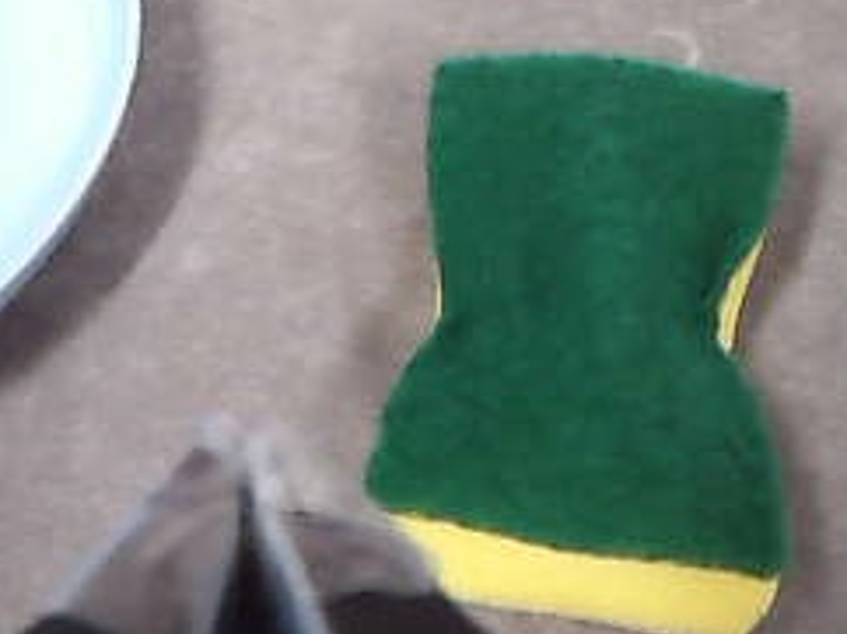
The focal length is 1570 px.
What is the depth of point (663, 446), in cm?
25.9
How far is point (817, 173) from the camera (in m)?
0.33
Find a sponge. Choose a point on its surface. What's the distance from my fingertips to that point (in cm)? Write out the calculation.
Where the fingertips would meet: at (246, 471), depth ≈ 13.4 cm
Sponge: at (575, 450), depth ≈ 26.0 cm
Forward = object depth − fingertip depth = 26.0 − 13.4 = 12.6 cm
Right of the fingertips ≈ 5.4 cm
Down from the fingertips ≈ 2.1 cm
Total distance = √(forward² + right² + down²) = √(12.6² + 5.4² + 2.1²) = 13.9 cm
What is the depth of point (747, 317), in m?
0.31
